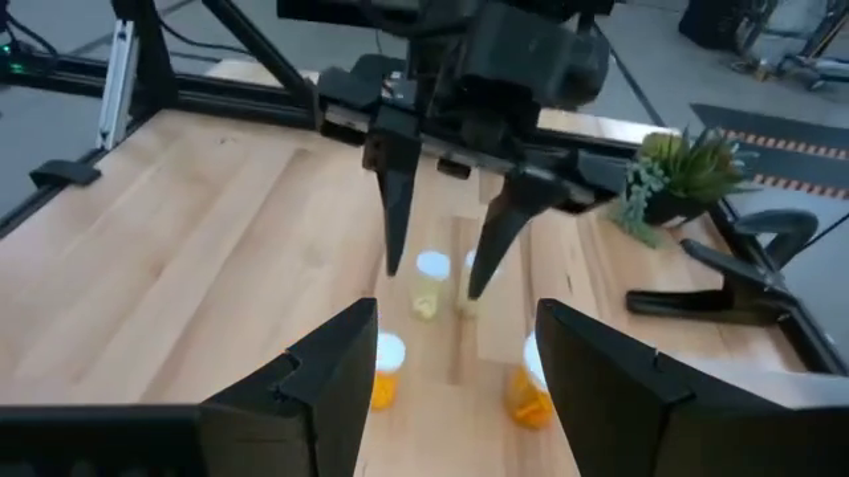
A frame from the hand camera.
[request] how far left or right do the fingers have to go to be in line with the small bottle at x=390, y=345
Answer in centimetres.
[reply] left: 3.1
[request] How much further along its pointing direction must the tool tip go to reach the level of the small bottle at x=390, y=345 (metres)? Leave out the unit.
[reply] 0.136
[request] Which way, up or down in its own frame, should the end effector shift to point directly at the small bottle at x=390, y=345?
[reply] down
